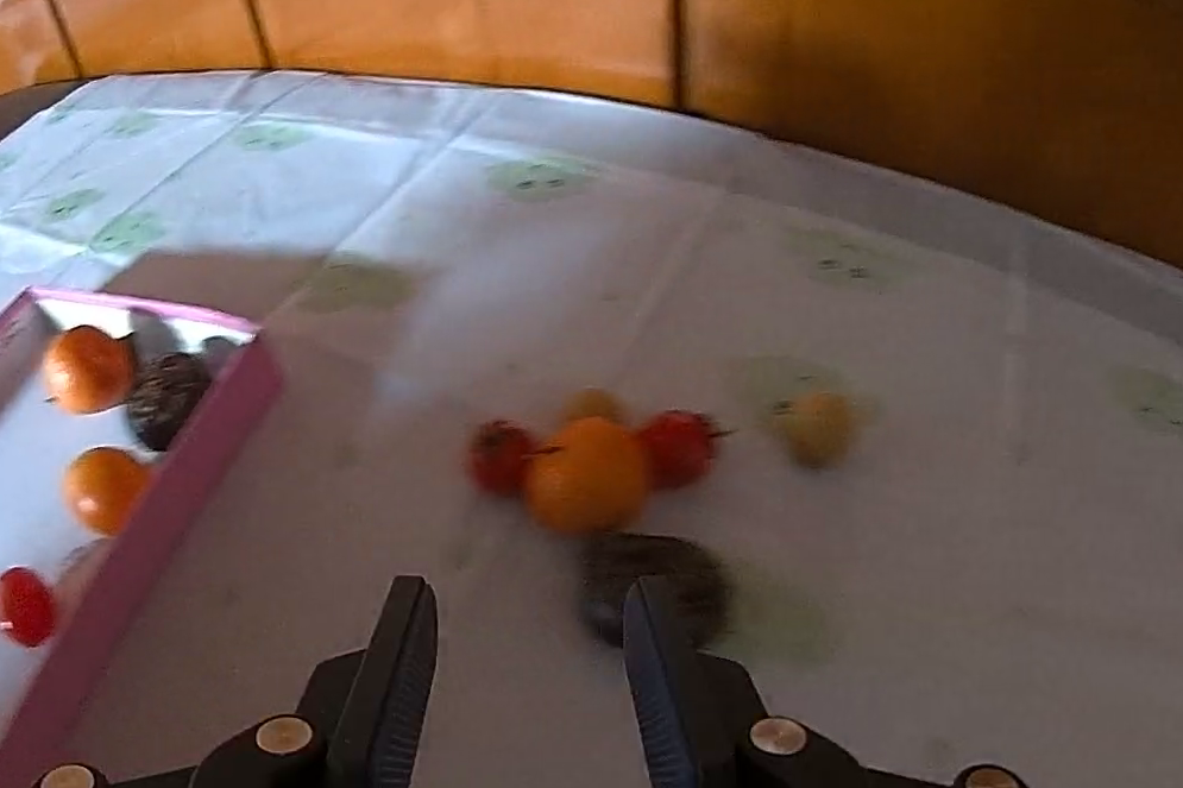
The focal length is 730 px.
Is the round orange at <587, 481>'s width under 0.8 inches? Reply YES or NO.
NO
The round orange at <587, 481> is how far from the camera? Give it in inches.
9.0
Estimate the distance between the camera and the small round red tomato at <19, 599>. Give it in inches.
8.4
